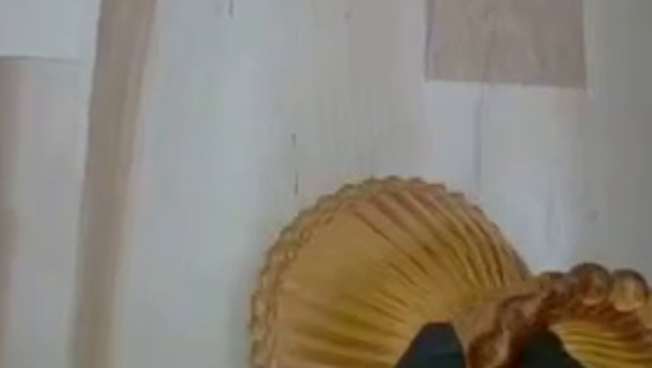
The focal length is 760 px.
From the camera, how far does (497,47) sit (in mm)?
205

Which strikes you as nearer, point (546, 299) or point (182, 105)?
point (546, 299)

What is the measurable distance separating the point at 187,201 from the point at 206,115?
0.074 feet

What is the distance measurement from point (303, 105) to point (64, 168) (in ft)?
0.200

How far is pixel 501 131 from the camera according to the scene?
0.200m

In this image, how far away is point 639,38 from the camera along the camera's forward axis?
0.677 feet

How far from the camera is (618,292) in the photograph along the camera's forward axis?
10.9 centimetres

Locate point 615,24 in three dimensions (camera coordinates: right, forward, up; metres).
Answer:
(0.081, 0.207, 0.044)

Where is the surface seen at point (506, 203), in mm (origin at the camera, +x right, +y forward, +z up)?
(48, 196, -5)

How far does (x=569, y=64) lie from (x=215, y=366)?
12.2cm

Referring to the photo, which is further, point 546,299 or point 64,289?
point 64,289

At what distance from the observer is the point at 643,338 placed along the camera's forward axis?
0.111 metres

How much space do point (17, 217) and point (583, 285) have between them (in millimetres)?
140

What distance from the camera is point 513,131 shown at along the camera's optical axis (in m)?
0.200

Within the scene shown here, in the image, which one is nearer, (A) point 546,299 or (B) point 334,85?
(A) point 546,299

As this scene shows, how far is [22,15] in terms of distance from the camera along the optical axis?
20.4cm

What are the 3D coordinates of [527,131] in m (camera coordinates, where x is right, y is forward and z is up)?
(0.054, 0.200, 0.014)

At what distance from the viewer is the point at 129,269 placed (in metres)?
0.191

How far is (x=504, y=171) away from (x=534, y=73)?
0.095 feet

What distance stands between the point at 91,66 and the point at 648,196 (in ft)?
0.487

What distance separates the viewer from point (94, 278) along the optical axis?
0.190 m
